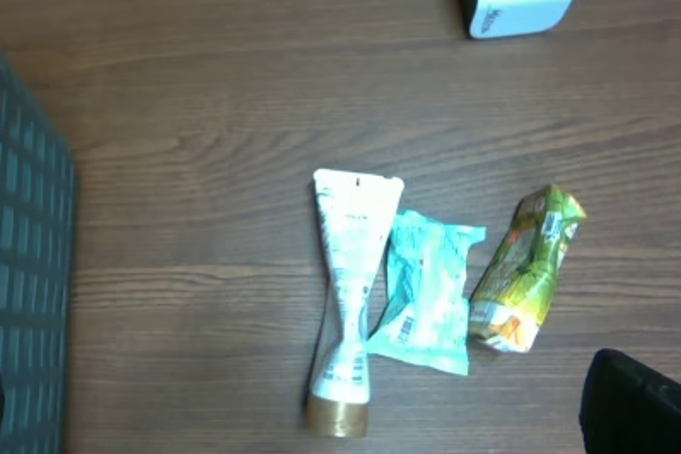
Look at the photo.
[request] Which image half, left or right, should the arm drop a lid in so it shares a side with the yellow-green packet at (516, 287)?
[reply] right
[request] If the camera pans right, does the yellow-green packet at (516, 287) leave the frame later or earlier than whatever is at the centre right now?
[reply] later
